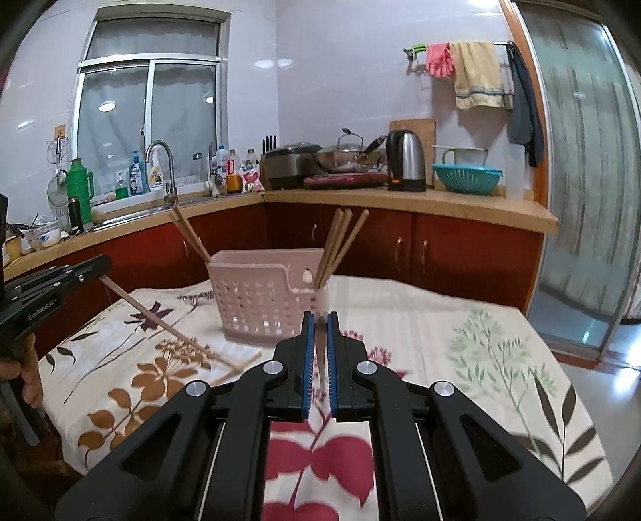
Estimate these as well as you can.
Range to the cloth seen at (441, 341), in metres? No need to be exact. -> 0.36
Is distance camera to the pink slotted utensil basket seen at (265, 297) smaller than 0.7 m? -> yes
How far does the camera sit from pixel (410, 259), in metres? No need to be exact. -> 0.71
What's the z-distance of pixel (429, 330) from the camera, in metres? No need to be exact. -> 0.40
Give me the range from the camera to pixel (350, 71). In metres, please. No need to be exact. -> 1.18
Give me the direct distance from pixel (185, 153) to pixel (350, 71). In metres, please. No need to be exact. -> 1.20
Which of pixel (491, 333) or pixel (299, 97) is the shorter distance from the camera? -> pixel (491, 333)
